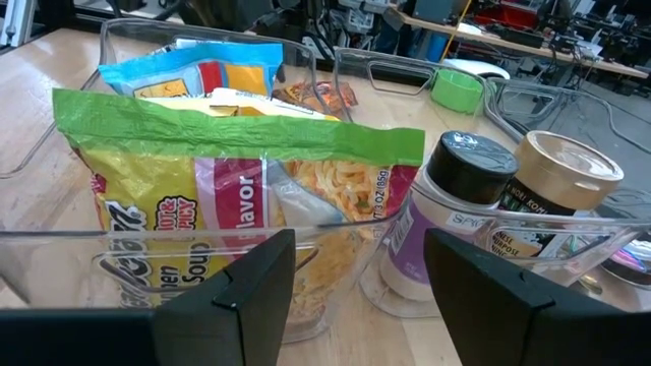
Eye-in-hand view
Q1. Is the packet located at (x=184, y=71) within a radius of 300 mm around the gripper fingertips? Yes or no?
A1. yes

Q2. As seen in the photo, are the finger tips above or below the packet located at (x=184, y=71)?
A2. below

